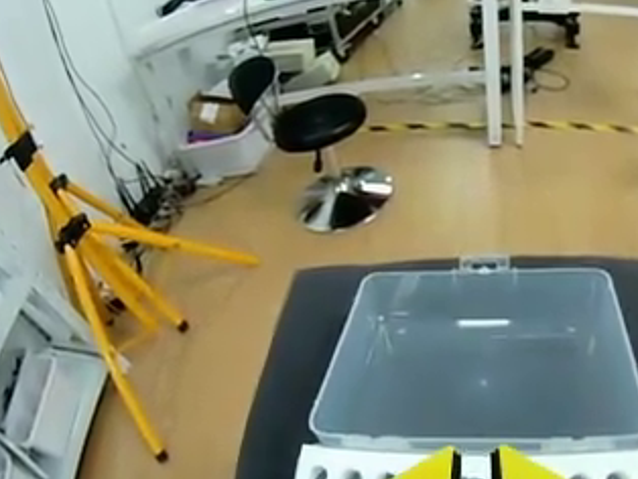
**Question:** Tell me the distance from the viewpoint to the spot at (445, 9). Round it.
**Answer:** It's about 10 ft away.

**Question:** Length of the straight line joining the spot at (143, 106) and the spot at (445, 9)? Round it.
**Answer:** My estimate is 8 ft.

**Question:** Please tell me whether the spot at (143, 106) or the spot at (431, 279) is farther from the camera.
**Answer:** The spot at (143, 106) is more distant.

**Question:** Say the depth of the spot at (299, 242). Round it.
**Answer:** Approximately 5 ft.

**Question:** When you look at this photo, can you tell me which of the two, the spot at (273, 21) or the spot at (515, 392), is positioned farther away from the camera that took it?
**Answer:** The spot at (273, 21), it's more distant.

